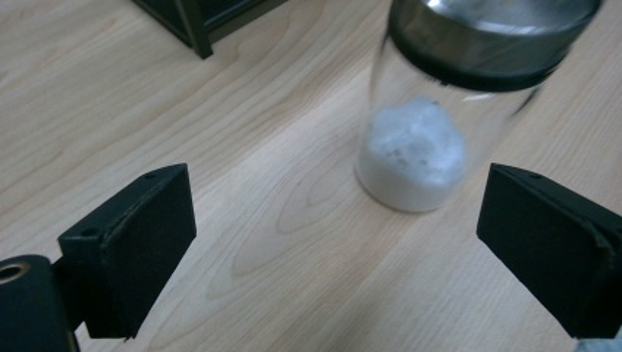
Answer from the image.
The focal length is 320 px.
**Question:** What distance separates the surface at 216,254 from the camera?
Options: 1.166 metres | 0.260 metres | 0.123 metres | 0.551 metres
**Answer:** 0.123 metres

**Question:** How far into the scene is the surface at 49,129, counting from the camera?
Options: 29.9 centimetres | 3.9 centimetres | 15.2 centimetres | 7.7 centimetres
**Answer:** 15.2 centimetres

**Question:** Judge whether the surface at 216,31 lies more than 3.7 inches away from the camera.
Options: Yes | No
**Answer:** Yes

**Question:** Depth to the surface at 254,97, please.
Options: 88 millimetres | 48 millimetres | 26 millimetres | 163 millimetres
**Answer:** 163 millimetres

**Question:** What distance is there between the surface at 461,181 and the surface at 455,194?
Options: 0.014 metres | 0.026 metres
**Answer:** 0.014 metres

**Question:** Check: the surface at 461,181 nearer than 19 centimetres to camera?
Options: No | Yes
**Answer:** Yes

